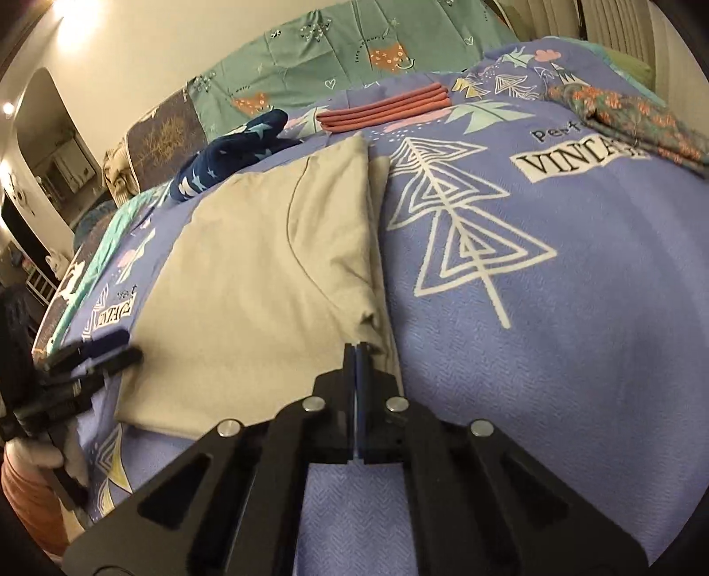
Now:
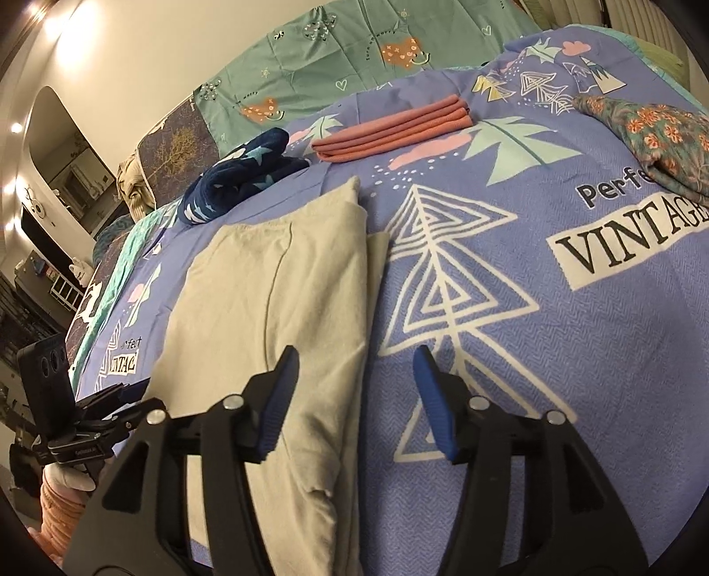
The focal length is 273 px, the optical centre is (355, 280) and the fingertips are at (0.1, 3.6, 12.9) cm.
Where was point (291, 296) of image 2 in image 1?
[310, 202]
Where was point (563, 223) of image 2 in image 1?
[521, 149]
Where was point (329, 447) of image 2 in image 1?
[366, 284]
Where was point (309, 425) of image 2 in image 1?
[343, 268]
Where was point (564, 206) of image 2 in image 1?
[521, 141]
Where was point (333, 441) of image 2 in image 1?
[367, 282]
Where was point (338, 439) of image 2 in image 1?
[369, 279]
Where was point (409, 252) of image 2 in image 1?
[407, 171]
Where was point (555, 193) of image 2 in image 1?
[515, 135]
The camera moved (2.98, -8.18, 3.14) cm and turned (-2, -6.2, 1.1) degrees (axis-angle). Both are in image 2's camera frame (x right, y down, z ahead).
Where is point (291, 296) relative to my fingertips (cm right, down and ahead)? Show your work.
In image 1: (310, 202)
Lens distortion: small
Without the rotation = (310, 202) rotated by (2, 6.2, -1.1) degrees = (338, 193)
Disparity in y = 193 - 296 = -103 px
Pixels from centre = 193 - 280 = -87 px
Depth = (focal length · move down - pixels from centre · move ahead) / disparity = (273 · (-8.18) - (-87) · 3.14) / (-103) = (-2233.14 - (-273.18)) / (-103) = -1959.96 / (-103) = 19.0 cm
Right of the camera = (x - centre x) · depth / focal length = (291 - 355) · 19.0 / 273 = -4.5 cm
Down from the camera = (y - centre y) · depth / focal length = (296 - 280) · 19.0 / 273 = 1.1 cm
From the fingertips = (right, down, depth) - fingertips = (-4.5, 1.1, 19.0) - (0.1, 3.6, 12.9) = (-4.6, -2.5, 6.1) cm
Would the fingertips close on that exact spot? no
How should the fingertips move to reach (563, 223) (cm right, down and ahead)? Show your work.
In image 1: (521, 149)
Lens distortion: too large to triangulate
Estimated depth ≈ 12.3 cm
Right of the camera ≈ 12.2 cm
Down from the camera ≈ -3.3 cm
From the fingertips = (right, down, depth) - fingertips = (12.2, -3.3, 12.3) - (0.1, 3.6, 12.9) = (12.1, -6.9, -0.6) cm
Would the fingertips close on that exact spot? no
